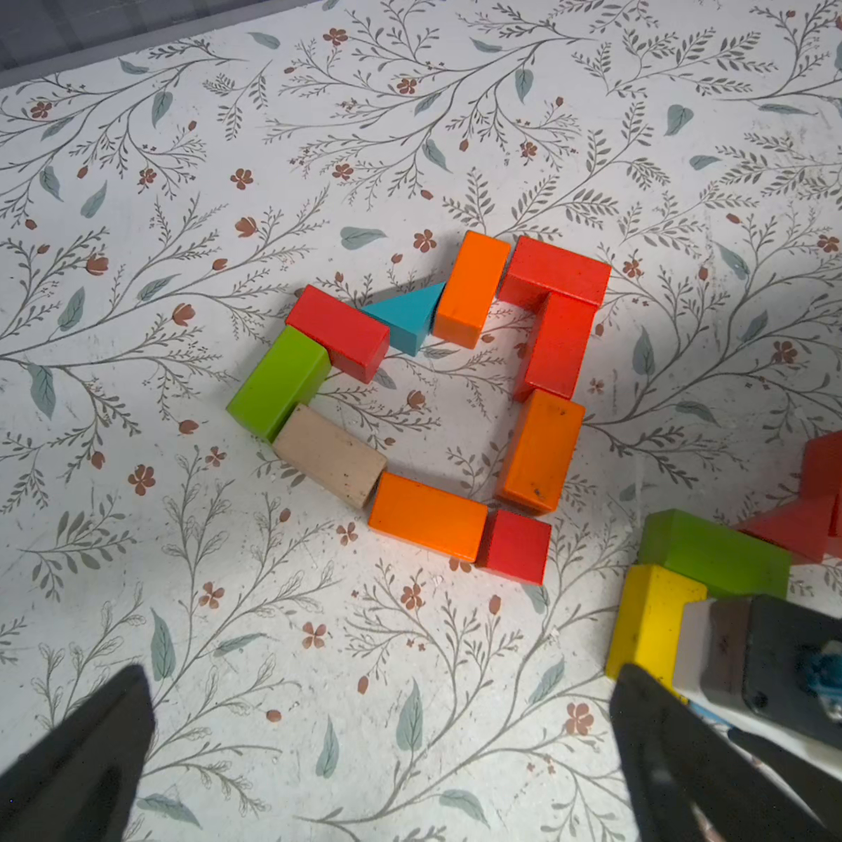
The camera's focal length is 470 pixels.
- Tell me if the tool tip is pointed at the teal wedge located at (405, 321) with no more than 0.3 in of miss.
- no
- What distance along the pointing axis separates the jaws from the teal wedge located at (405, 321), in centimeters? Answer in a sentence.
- The along-axis distance from the fingertips to the teal wedge located at (405, 321) works out to 21.5 cm.
